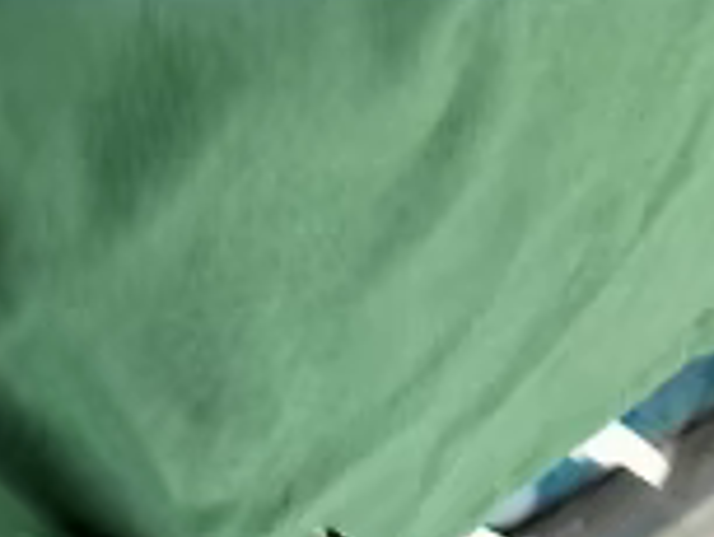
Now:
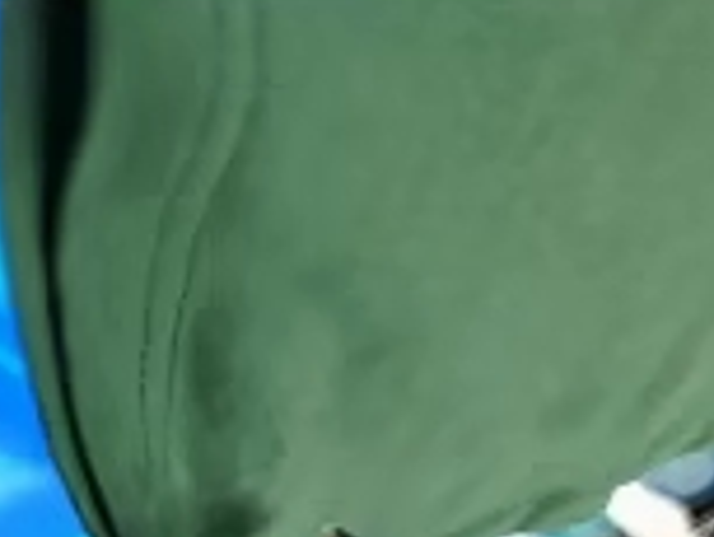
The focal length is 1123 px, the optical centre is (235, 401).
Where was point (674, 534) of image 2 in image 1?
out of view
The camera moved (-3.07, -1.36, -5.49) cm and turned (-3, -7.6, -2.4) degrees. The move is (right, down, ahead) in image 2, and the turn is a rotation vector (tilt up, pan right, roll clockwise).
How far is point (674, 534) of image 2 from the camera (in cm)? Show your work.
Match in image 1: out of view, so can't triangulate
Depth by eye: about 40.0 cm
